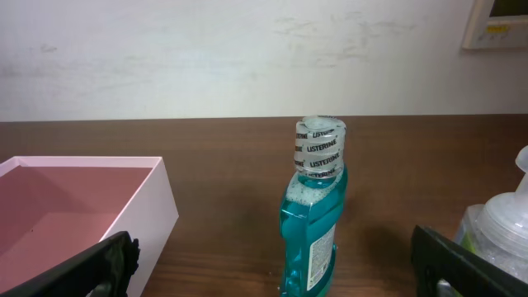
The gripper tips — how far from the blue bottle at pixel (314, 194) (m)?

0.088 metres

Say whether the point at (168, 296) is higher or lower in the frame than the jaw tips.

lower

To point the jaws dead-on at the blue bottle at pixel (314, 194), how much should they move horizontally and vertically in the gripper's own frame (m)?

right 0.034 metres and down 0.029 metres

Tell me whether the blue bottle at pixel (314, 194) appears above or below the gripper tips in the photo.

above

